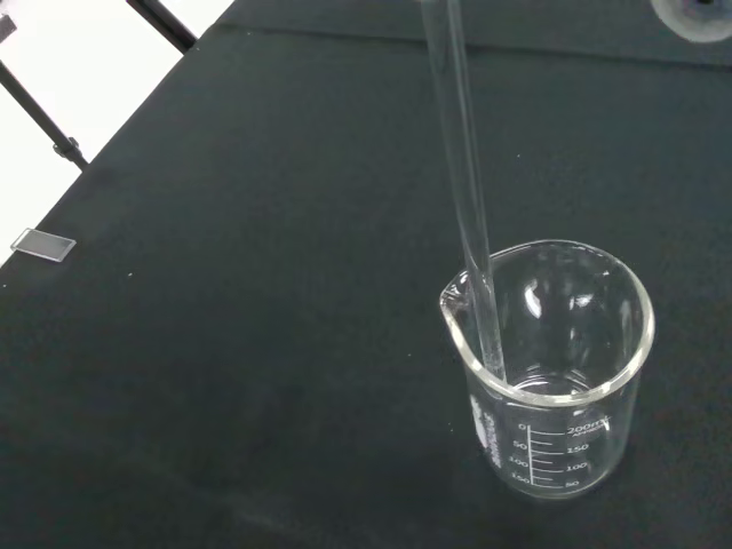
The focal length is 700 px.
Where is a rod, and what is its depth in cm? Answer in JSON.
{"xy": [478, 273], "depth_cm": 26.7}
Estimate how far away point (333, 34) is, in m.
0.551
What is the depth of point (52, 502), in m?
0.350
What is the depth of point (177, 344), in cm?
39.4
